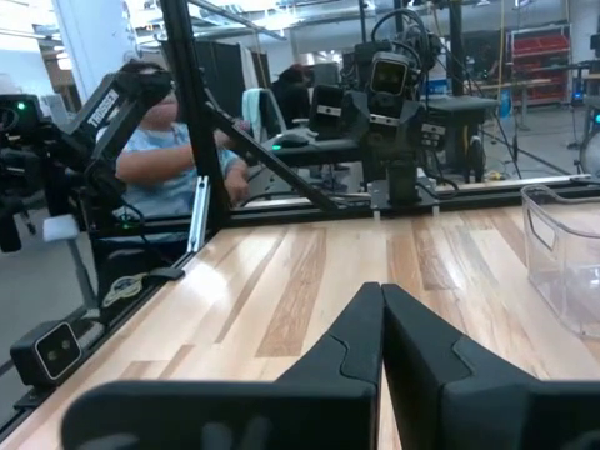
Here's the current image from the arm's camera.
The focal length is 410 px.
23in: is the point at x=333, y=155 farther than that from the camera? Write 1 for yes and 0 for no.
1
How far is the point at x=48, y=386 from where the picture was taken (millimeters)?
Depth: 406mm.
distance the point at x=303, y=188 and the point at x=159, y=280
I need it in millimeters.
About 298mm.
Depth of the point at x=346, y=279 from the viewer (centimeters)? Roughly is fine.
Its depth is about 53cm.
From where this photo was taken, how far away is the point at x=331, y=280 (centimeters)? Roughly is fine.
Approximately 54cm.
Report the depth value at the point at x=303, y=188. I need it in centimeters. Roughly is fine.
It's 76cm away.
